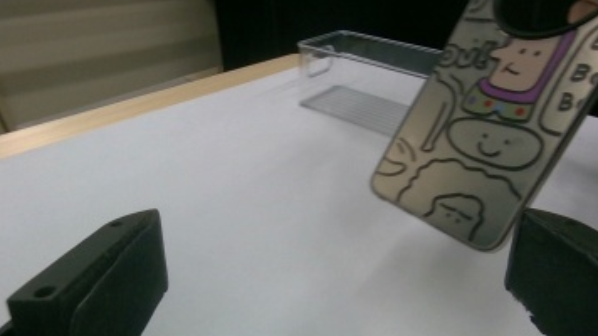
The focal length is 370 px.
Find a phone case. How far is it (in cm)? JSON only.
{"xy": [514, 83], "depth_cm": 17.3}
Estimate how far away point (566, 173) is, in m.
0.348
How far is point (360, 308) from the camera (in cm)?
21.8
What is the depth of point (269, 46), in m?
1.489
